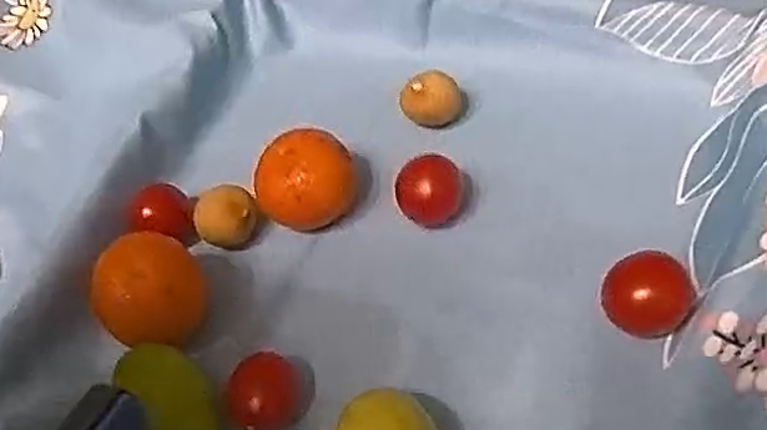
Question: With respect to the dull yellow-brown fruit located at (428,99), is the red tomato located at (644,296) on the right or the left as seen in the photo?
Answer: right

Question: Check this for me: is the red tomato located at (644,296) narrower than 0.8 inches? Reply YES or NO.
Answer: NO

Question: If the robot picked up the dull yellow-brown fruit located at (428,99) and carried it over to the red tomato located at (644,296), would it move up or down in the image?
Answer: down

